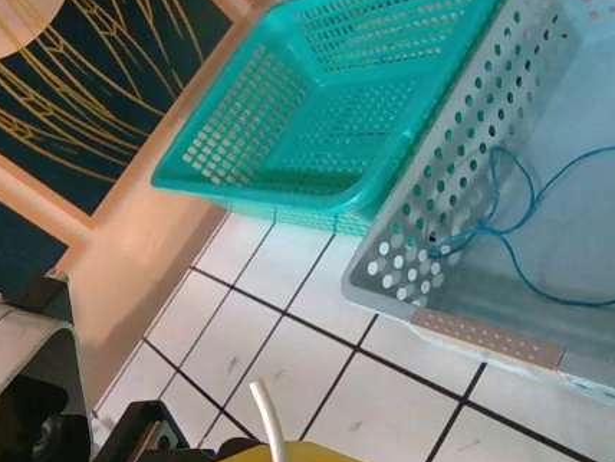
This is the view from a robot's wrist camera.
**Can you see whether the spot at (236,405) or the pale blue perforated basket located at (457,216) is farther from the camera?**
The spot at (236,405).

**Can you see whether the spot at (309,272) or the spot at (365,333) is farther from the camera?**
The spot at (309,272).

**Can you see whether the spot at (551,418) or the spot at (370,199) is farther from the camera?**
The spot at (370,199).

